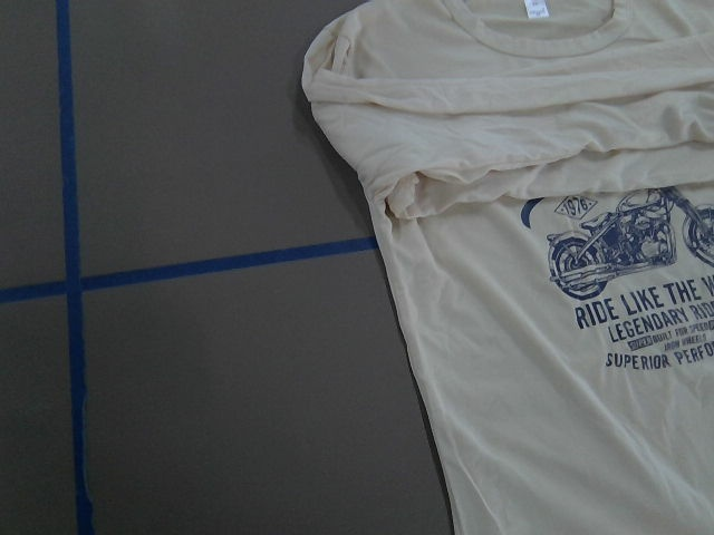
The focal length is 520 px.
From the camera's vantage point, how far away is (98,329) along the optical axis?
352mm

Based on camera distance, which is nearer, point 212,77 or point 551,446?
point 551,446

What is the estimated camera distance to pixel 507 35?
45.7 cm

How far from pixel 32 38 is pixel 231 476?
0.371m

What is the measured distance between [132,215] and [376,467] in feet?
0.812

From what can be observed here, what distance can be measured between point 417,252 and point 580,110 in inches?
7.76

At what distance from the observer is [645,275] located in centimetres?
40.3

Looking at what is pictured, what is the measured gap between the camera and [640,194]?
0.426 m

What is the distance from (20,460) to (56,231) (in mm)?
154

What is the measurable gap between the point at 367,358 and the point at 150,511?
168 mm

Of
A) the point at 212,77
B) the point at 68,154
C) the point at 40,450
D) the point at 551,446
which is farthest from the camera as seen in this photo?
the point at 212,77

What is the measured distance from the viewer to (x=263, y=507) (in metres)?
0.331

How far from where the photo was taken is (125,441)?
1.095 ft

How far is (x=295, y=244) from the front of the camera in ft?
1.258

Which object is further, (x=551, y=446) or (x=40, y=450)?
(x=551, y=446)

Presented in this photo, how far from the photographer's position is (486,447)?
1.160 ft

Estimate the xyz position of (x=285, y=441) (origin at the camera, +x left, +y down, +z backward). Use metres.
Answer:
(0.048, 0.114, -0.344)

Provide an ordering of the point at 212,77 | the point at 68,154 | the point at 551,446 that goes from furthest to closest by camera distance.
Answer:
the point at 212,77
the point at 68,154
the point at 551,446

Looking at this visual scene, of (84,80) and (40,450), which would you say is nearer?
(40,450)

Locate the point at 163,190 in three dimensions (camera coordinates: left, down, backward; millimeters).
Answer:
(144, -60, -385)

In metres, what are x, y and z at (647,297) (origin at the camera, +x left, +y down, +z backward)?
(-0.223, 0.020, -0.398)

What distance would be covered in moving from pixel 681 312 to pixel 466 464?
0.206m

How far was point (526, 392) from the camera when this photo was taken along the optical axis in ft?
1.205
